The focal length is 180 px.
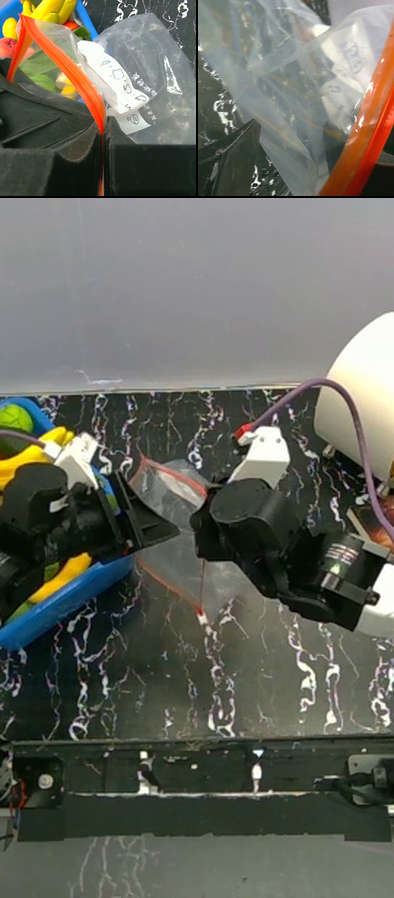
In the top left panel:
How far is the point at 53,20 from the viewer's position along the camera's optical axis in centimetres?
39.1

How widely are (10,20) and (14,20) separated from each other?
0.011 m

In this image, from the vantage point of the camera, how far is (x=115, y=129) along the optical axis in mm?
112

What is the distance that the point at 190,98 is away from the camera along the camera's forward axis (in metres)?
0.362

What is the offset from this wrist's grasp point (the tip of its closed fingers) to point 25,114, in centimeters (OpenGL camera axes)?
(-6.7, 0.5, -0.7)

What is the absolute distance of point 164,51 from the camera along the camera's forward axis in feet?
1.312

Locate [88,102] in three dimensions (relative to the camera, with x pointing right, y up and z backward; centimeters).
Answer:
(-0.6, -0.3, -12.4)

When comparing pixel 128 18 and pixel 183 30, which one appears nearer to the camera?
pixel 183 30

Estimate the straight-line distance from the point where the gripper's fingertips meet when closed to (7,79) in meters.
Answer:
0.095

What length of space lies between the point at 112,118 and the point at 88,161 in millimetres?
74

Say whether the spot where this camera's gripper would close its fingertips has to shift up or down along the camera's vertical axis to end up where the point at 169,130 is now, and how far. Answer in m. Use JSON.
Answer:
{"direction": "down", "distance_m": 0.053}

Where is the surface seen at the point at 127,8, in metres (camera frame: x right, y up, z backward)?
(0.084, 0.251, -0.491)

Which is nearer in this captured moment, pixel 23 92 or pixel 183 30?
pixel 23 92

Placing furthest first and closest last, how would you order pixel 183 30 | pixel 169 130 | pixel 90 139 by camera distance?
pixel 183 30 → pixel 169 130 → pixel 90 139

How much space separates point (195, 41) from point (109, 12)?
10.14 inches

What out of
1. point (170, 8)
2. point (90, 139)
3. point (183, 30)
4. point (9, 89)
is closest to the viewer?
point (90, 139)

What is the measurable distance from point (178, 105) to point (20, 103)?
324 mm

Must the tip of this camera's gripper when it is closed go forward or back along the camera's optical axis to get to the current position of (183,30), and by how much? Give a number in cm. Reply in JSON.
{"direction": "forward", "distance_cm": 25.4}

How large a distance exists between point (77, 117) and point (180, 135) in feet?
0.905

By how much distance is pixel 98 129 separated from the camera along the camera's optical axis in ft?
0.385

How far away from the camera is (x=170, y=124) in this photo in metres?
0.372

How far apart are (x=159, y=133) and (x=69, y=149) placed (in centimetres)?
33.6

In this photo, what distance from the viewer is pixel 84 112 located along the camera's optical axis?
173mm

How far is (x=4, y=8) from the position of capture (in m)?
0.523

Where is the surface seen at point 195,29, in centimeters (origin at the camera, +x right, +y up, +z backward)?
(22.7, 15.9, -39.1)

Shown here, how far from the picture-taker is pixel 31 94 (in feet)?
0.510
